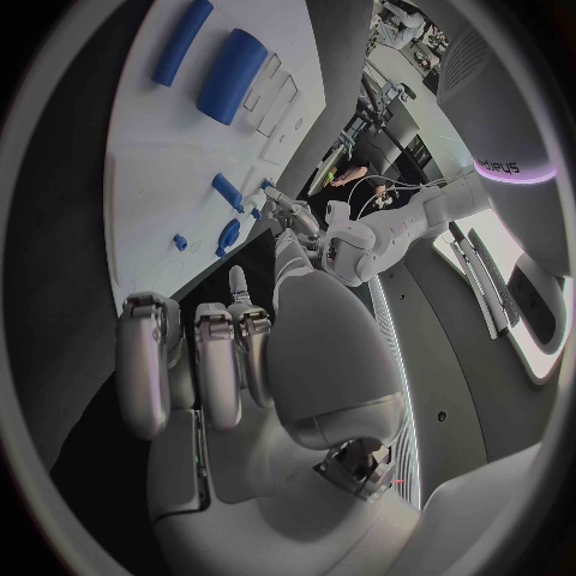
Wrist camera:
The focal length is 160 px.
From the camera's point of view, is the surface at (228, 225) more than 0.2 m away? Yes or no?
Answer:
yes
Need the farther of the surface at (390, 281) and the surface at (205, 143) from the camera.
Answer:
the surface at (390, 281)
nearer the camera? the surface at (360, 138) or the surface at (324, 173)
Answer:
the surface at (360, 138)
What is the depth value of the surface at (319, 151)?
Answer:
0.55 m
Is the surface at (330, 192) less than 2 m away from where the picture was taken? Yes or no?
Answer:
no
